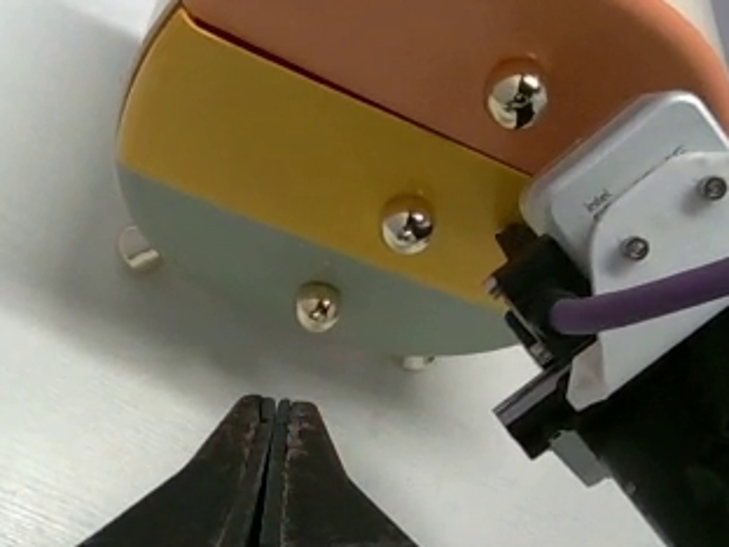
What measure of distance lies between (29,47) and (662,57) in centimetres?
33.7

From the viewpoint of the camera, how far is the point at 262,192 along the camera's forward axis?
0.366m

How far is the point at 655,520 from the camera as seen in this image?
258 millimetres

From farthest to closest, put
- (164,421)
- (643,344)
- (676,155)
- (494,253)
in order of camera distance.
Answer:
(164,421), (494,253), (643,344), (676,155)

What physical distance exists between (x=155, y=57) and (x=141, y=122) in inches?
1.29

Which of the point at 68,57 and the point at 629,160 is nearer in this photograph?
the point at 629,160

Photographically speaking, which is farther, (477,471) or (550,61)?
(477,471)

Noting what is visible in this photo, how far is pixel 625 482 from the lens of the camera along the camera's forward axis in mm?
260

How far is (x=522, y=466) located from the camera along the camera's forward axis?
0.508 m

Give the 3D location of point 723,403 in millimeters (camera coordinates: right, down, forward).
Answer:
(91, 33, 237)

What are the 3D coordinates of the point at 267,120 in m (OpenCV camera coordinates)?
(-0.035, -0.055, 0.334)

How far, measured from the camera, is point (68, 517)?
14.81 inches

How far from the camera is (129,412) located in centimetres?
41.3

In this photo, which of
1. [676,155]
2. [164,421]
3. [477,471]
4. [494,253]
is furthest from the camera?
[477,471]

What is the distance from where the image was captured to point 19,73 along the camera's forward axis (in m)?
0.476

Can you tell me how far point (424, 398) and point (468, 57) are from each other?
237mm

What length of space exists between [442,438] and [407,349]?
62 millimetres

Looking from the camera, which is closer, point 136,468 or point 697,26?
point 697,26

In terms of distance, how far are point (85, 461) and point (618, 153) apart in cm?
28.0

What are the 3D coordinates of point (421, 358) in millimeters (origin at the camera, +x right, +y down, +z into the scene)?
(31, 47, 502)

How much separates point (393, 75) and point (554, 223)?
0.127 meters

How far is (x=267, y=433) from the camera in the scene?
12.4 centimetres

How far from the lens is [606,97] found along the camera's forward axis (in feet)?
1.020
